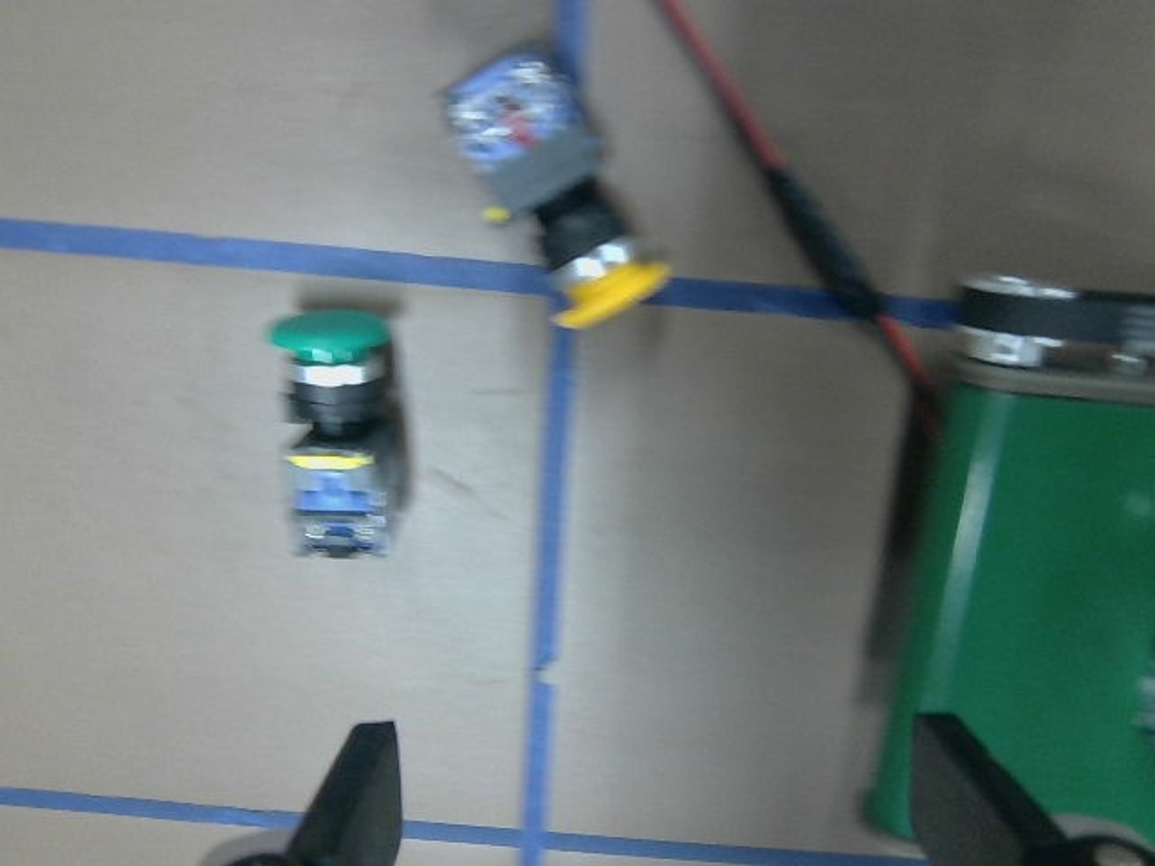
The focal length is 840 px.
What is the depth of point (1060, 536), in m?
0.234
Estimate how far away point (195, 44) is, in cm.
26.2
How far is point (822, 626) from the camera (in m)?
0.324
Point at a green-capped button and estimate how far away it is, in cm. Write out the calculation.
Position in the image: (327, 334)
Edge pixels: (269, 337), (388, 337)
Size in the image = 388 - 269 = 119 px
Actual size ≈ 3.7 cm
Depth = focal length · actual size / size in the image = 840 · 3.7 / 119 = 26.1 cm
